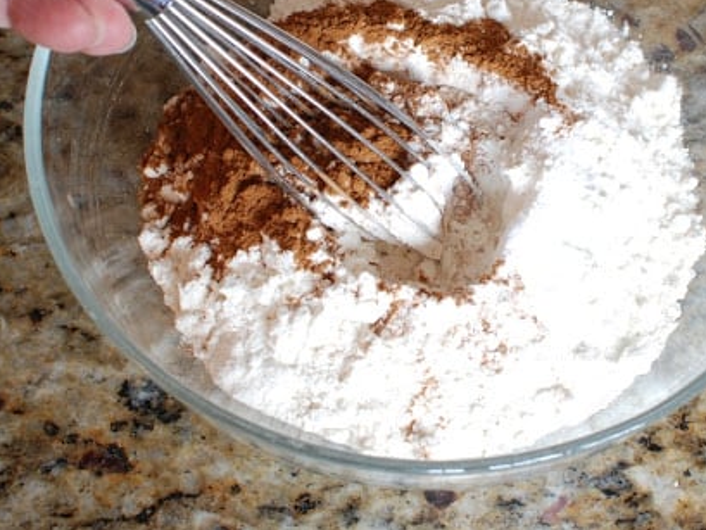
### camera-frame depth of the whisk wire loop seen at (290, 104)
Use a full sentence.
The whisk wire loop seen at (290, 104) appears at a camera distance of 47.8 centimeters.

